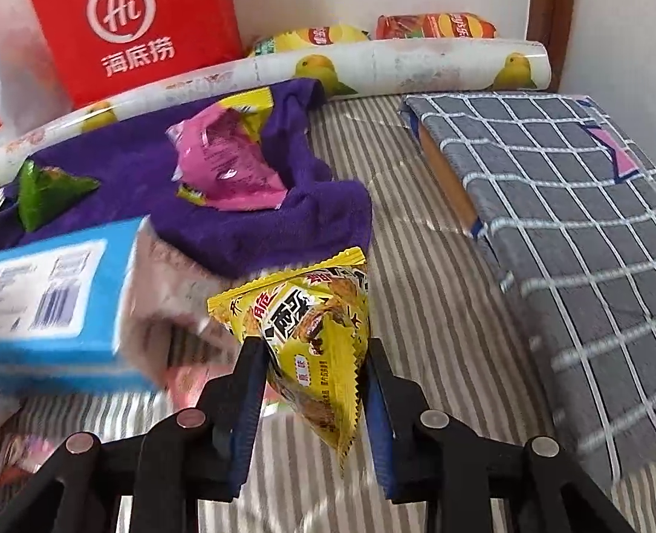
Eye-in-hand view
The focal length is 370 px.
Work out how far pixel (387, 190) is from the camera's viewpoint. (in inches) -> 11.1 in
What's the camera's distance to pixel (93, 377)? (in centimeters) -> 16.4 cm
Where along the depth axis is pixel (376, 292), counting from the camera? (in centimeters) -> 22.3 cm
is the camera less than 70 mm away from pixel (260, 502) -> no
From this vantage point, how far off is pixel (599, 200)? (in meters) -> 0.228 m
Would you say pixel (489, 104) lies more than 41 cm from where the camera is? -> no
